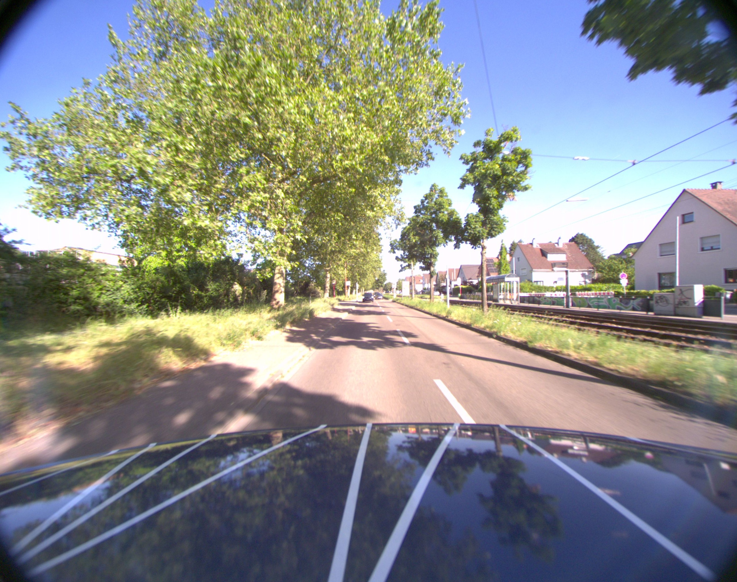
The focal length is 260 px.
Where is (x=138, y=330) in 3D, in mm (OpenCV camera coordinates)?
(-6160, 983, 6894)

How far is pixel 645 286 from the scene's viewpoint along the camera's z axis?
2870 centimetres

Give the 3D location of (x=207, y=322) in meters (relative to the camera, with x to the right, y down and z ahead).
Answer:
(-6.26, 1.10, 9.99)

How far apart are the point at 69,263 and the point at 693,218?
148 feet

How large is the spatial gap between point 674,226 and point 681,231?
0.94 metres

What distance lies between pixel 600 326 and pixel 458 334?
282 inches

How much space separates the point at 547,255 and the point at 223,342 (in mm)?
58622

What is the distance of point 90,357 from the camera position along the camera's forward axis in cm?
485

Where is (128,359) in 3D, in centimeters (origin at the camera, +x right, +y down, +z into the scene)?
(-443, 120, 474)

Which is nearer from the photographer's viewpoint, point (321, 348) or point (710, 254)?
point (321, 348)

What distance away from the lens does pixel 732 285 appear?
72.8ft

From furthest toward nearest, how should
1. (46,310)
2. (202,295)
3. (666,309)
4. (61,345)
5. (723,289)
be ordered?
(723,289), (202,295), (666,309), (46,310), (61,345)

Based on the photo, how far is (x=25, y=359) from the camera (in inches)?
191

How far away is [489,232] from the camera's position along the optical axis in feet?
42.6

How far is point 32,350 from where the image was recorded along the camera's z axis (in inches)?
192

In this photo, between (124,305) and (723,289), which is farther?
(723,289)

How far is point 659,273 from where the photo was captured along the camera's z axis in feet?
89.8

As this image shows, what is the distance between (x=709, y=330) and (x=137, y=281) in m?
24.1

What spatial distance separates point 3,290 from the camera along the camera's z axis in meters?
7.17

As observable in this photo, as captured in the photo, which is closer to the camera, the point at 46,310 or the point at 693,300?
the point at 46,310

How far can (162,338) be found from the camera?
5.35m

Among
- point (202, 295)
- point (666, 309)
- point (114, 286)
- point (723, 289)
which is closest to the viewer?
point (114, 286)

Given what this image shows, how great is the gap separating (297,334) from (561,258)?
186 ft
